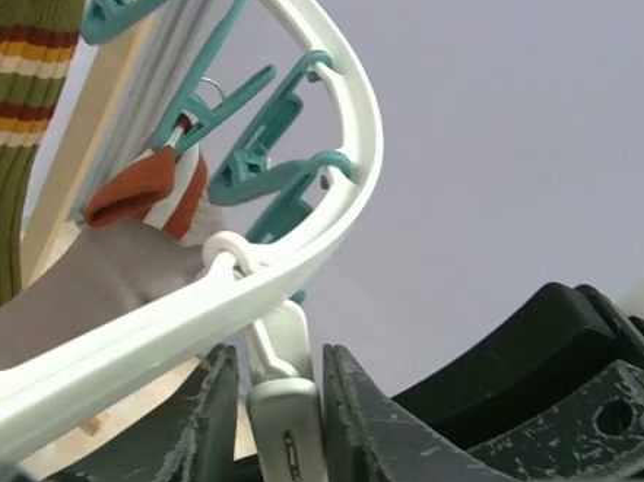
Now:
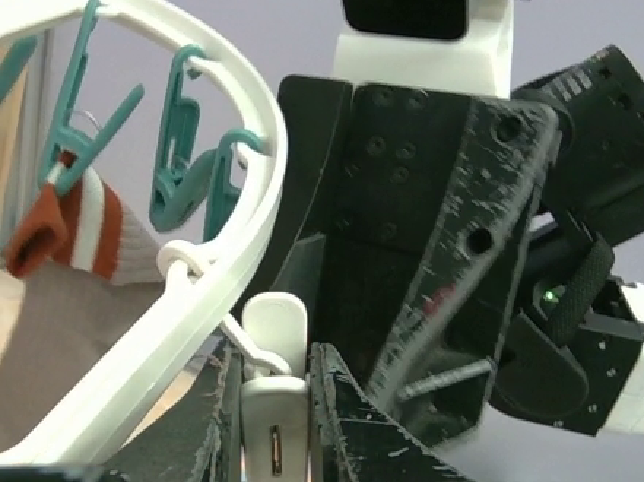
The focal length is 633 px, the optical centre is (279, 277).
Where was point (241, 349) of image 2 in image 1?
moved
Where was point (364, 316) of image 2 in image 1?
out of view
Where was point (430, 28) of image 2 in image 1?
moved
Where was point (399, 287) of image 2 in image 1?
out of view
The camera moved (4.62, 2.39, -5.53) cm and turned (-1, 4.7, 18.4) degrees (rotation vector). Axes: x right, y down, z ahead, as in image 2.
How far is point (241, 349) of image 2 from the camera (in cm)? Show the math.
Same point in image 1: it moved, so can't triangulate
Depth by eye ≈ 13.3 cm
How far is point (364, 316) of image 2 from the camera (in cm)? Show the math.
Same point in image 1: out of view, so can't triangulate
Depth by eye ≈ 20.2 cm
